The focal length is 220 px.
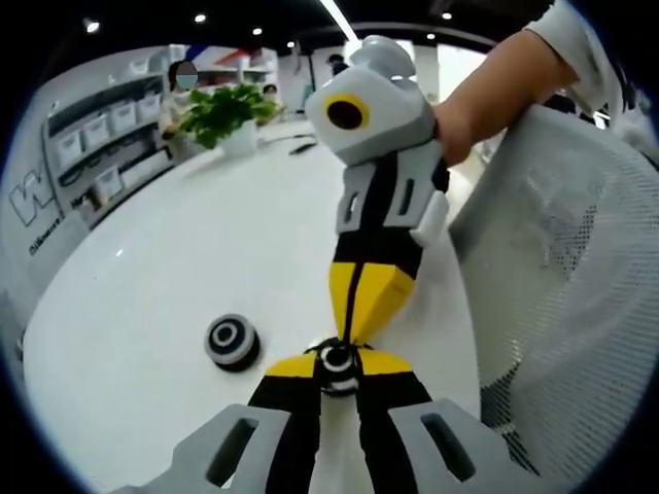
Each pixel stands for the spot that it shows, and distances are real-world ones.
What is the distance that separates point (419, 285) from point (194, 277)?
0.239 metres

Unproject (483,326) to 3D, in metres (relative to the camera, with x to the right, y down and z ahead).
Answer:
(0.147, 0.073, 0.172)

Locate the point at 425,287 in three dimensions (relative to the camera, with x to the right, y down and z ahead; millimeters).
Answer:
(80, 31, 179)

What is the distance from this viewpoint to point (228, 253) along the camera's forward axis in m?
0.242

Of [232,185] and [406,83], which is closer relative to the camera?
[406,83]

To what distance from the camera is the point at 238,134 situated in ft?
2.072

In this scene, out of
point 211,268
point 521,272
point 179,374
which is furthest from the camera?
point 211,268

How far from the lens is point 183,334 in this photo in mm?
154

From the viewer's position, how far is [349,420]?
0.104 metres

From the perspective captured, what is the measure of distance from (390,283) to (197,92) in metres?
0.861

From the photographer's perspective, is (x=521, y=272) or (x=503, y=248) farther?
(x=503, y=248)

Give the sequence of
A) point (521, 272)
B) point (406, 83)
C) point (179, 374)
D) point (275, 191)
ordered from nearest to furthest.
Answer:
point (406, 83) → point (179, 374) → point (521, 272) → point (275, 191)

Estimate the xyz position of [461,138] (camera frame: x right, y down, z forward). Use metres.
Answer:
(0.112, -0.101, 0.150)

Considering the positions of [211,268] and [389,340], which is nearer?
[389,340]

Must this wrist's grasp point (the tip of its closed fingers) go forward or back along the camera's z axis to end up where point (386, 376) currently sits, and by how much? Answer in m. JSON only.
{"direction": "back", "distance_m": 0.038}

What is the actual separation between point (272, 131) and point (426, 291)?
51.72 inches

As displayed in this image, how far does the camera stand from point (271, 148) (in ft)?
2.355

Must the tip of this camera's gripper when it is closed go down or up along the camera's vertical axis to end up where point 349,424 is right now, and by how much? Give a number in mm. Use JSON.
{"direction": "down", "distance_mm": 45}

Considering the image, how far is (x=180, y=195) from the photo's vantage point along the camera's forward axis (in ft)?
1.565

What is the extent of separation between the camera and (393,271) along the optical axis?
0.106m

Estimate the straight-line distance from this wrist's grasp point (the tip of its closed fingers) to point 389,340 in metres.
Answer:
0.047

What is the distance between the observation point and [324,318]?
0.544 feet

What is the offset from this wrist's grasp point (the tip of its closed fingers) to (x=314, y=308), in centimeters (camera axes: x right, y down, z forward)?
(-2.0, -1.3, 5.8)

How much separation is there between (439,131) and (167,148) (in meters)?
2.905

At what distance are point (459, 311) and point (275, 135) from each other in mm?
1112

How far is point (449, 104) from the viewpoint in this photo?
15.6 cm

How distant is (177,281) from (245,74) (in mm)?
4127
